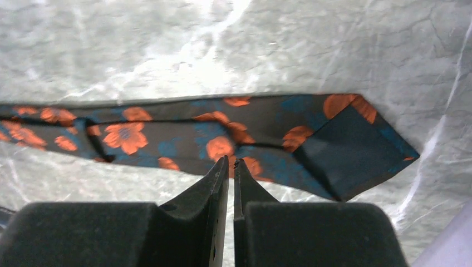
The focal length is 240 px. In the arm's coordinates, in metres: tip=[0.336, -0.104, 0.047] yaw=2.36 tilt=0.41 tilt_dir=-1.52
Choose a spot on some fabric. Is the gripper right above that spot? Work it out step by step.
Fabric: pixel (174, 136)
Where the gripper would land: (245, 134)
Offset right in the image ≈ -0.057 m
Offset up in the image ≈ -0.009 m
Image right, in the arm's axes = (cos(yaw), sin(yaw)) = (cos(2.36), sin(2.36)) = (-0.710, 0.704)
Image up, in the arm's axes = (-sin(yaw), cos(yaw)) = (-0.704, -0.710)
Move = offset right × image right + offset up × image up = -0.057 × (-0.710, 0.704) + (-0.009) × (-0.704, -0.710) = (0.047, -0.034) m
Goal = tip + move = (0.336, -0.104) + (0.047, -0.034) = (0.383, -0.138) m
Distance to move = √(0.047² + (-0.034)²) = 0.058 m
Lined up (within 0.02 m)? 0.058 ≥ 0.02, so no
